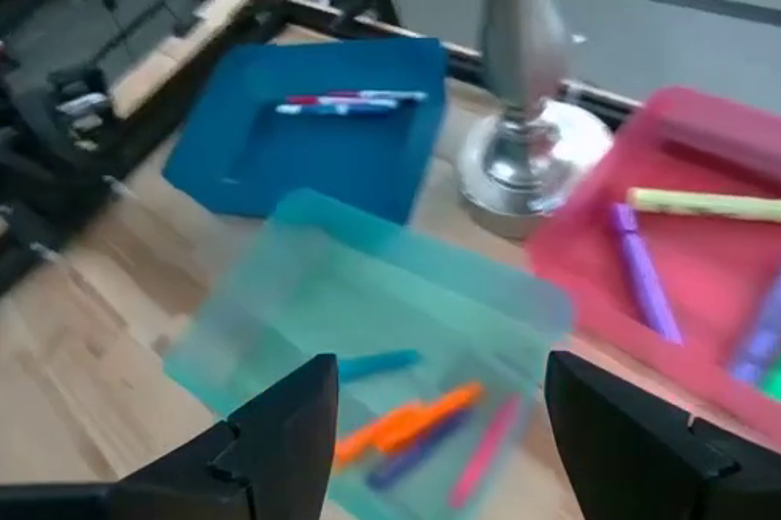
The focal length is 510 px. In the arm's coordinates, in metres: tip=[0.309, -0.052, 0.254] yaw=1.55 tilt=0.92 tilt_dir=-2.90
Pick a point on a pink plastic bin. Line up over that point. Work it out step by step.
Pink plastic bin: at (770, 190)
Spot straight below the gripper: (549, 509)
Gap right in the picture ~ 0.191 m
Gap up in the picture ~ 0.213 m
Picture right, in the arm's axes = (cos(yaw), sin(yaw)) = (cos(1.55), sin(1.55)) = (0.021, 1.000)
Picture up, in the arm's axes = (-sin(yaw), cos(yaw)) = (-1.000, 0.021)
Move = gap right * picture right + gap up * picture up = 0.191 * (0.021, 1.000) + 0.213 * (-1.000, 0.021) = (-0.209, 0.195) m
Target = tip + move = (0.309, -0.052) + (-0.209, 0.195) = (0.100, 0.143) m
Distance to move = sqrt((-0.209)**2 + 0.195**2) = 0.286 m
Lined up before the move (within 0.02 m)? 0.286 >= 0.02, so no
